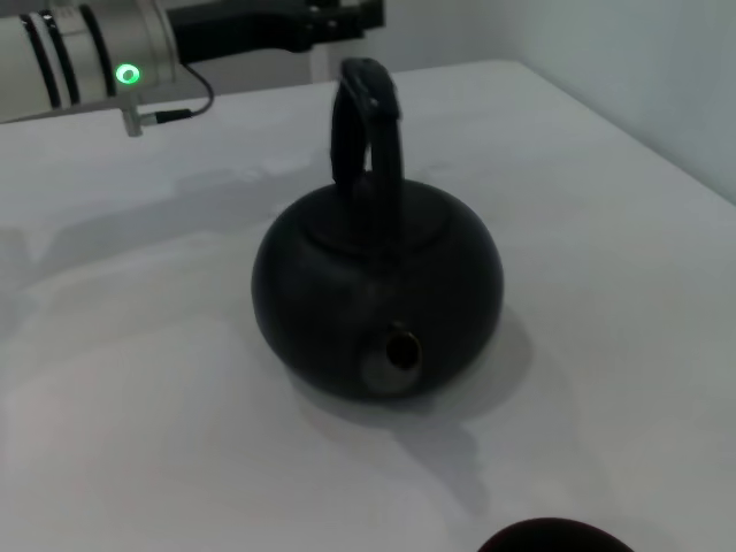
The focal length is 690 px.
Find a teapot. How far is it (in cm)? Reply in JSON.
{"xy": [375, 294], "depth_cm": 30.9}
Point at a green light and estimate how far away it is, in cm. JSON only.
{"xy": [121, 76], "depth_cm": 39.5}
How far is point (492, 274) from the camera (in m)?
0.345
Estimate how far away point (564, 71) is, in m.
0.679
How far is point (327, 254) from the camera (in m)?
0.319
